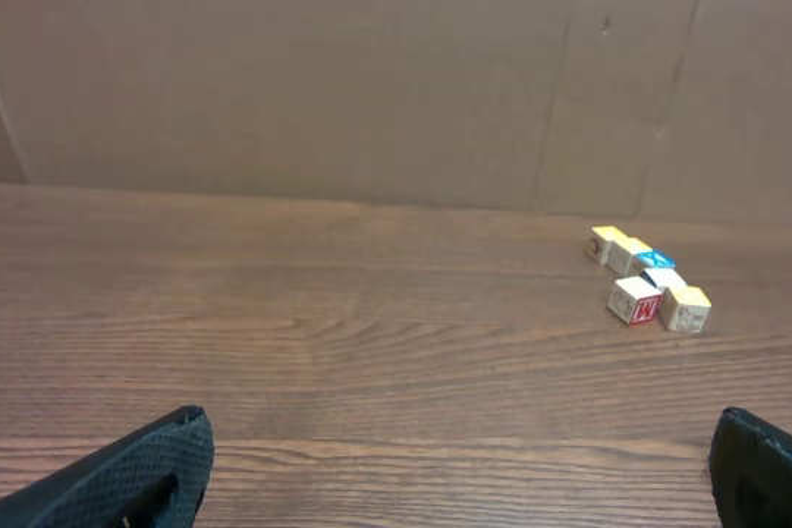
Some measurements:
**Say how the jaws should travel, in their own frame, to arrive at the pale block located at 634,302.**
Right by 0.157 m; down by 0.142 m; forward by 0.291 m.

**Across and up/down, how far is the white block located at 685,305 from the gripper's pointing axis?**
Right by 0.199 m; down by 0.141 m.

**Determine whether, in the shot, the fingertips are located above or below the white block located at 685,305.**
Below.

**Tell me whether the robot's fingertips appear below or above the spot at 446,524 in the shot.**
Above.

